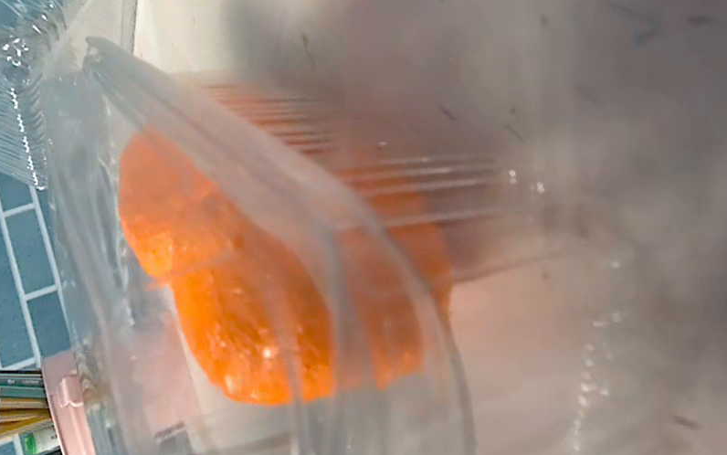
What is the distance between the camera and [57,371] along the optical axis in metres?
0.453

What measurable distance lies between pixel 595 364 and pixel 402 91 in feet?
0.195

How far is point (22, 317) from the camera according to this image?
60.3 centimetres

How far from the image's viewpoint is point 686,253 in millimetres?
101

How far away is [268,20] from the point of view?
7.36 inches

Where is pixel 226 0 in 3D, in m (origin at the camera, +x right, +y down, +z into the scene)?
(-0.047, -0.075, 0.209)

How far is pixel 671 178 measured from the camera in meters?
0.099

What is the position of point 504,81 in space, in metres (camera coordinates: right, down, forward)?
(0.023, -0.024, 0.117)

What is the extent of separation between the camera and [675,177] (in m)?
0.099

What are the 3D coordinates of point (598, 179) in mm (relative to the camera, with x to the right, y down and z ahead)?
(33, -8, 109)

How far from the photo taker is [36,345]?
23.83 inches

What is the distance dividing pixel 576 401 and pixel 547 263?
23 millimetres

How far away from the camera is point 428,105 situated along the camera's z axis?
0.135m

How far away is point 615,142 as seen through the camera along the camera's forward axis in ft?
0.341
